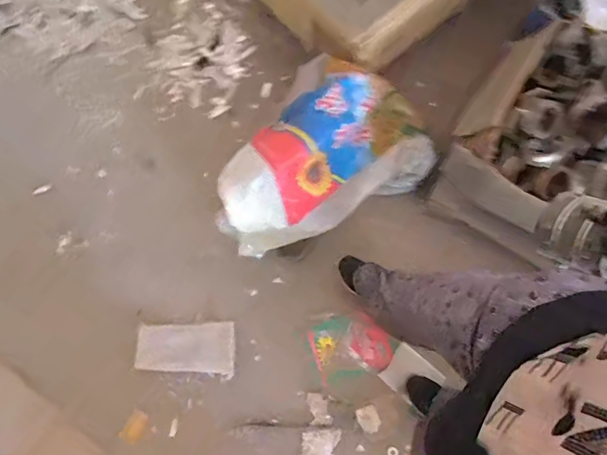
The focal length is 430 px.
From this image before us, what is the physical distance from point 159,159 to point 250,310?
2.079 feet

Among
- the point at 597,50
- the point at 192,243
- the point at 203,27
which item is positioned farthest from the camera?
the point at 203,27

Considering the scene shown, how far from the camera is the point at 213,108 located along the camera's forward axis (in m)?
1.483

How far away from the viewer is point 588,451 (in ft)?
0.668

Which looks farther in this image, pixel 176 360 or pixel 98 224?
pixel 98 224

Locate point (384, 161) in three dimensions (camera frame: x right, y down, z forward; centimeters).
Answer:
(23.8, -19.2, 125.5)

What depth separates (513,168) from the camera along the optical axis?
1080 millimetres

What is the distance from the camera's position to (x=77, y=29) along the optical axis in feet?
5.433

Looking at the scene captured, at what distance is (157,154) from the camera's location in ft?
4.969

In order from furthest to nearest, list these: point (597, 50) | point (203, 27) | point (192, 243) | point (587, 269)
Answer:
point (203, 27), point (192, 243), point (597, 50), point (587, 269)

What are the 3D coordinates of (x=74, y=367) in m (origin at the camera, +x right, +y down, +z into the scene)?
(-0.755, 0.460, 1.409)

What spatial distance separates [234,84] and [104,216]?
648 mm

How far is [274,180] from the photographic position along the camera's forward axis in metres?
1.045

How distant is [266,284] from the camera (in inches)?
52.10

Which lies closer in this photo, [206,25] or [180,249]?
[180,249]

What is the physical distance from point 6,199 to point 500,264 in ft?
5.526

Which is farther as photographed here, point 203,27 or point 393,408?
point 203,27

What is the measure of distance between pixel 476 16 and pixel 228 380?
1.507 metres

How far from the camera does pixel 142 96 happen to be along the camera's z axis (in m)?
1.555

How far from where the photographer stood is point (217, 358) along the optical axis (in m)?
1.302

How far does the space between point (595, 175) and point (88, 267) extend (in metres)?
1.550

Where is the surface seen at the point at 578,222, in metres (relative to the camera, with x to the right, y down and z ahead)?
(0.394, -0.007, 0.614)

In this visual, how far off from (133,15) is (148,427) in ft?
4.882
